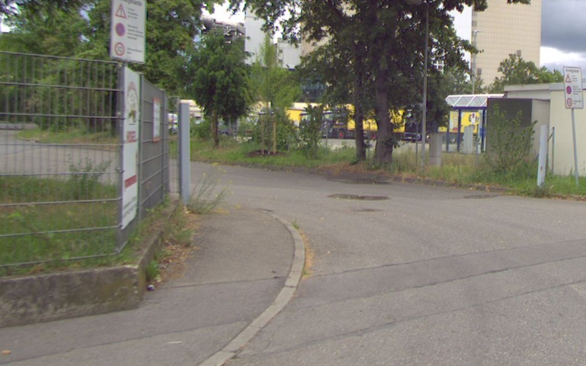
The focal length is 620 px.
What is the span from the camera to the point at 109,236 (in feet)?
17.9

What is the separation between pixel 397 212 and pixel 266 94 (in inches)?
607

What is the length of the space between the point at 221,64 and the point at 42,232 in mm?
22453

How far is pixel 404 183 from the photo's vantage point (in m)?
16.4

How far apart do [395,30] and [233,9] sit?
545 centimetres

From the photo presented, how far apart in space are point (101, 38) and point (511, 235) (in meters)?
31.2

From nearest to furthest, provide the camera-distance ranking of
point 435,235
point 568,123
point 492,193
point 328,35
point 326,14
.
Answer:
point 435,235, point 492,193, point 568,123, point 328,35, point 326,14

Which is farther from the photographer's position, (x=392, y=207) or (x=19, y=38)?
(x=19, y=38)

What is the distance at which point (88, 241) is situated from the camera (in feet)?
18.3

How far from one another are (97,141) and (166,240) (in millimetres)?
2109

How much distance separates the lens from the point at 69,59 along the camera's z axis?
460 centimetres

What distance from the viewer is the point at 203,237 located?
7.26 metres

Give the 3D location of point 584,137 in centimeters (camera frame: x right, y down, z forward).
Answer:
(819, -120, 1652)

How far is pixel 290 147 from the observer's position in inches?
1076

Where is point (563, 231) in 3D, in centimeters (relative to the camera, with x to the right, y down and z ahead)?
(407, 72, 898)

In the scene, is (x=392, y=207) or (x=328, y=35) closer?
(x=392, y=207)

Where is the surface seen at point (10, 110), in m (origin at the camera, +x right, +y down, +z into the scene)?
(-1.90, -0.48, 4.49)

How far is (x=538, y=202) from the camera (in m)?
12.5

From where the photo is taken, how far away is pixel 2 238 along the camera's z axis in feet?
16.9

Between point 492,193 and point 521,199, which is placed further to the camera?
point 492,193

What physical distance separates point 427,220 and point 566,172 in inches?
296

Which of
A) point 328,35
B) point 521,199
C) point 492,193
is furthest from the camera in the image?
point 328,35

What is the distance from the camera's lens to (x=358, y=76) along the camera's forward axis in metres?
20.6
